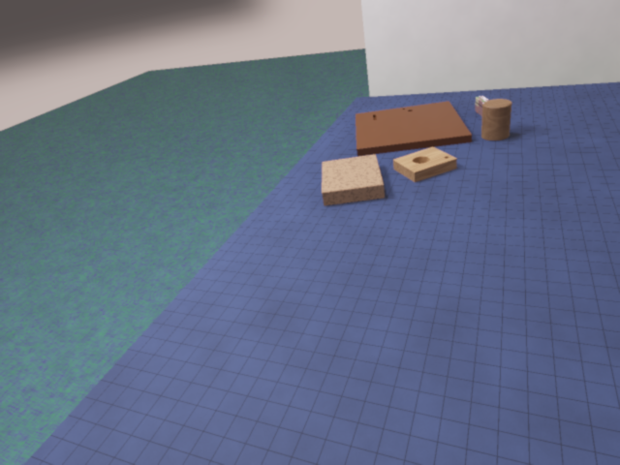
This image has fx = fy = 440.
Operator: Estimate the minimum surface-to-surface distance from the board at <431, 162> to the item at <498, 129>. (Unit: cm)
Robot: 9.0
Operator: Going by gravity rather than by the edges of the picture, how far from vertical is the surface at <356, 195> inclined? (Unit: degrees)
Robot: 0
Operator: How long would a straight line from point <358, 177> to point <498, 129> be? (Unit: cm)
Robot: 23.6
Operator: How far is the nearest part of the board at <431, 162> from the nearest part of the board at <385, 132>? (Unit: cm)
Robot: 3.5
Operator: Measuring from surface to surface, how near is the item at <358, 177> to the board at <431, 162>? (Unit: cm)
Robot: 2.2
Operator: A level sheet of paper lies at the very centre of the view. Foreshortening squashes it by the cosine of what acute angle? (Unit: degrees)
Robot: 59
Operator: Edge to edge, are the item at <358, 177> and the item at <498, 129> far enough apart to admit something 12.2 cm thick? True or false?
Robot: True.
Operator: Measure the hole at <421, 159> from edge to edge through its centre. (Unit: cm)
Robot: 2.4
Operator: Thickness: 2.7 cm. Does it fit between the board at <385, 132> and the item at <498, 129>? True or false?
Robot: False.
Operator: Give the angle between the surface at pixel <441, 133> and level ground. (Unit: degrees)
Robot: 1
